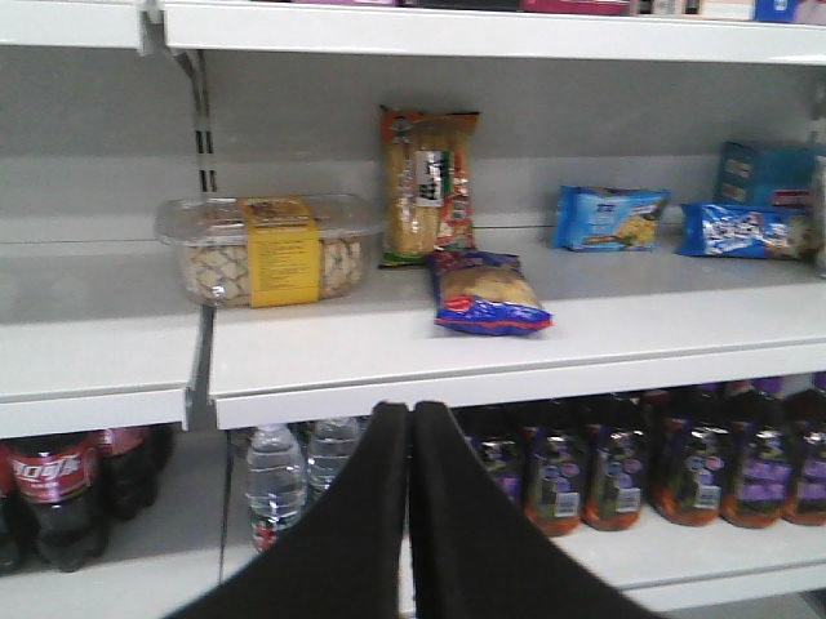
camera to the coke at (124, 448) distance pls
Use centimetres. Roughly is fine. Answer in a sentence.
Looking through the camera, the coke at (124, 448) is about 77 centimetres away.

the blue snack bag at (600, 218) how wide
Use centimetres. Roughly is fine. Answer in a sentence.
The span of the blue snack bag at (600, 218) from edge to edge is 9 centimetres.

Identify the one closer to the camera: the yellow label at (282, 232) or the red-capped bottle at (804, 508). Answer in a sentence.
Comparing the yellow label at (282, 232) with the red-capped bottle at (804, 508), the nearer to the camera is the yellow label.

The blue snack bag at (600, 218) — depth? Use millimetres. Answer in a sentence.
The camera sees the blue snack bag at (600, 218) at a depth of 866 millimetres.

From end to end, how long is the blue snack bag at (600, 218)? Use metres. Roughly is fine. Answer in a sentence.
The true length of the blue snack bag at (600, 218), not its pixel size, is 0.14 metres.

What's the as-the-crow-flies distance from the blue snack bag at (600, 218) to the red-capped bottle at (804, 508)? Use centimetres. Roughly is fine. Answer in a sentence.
From the blue snack bag at (600, 218) to the red-capped bottle at (804, 508) it is 45 centimetres.

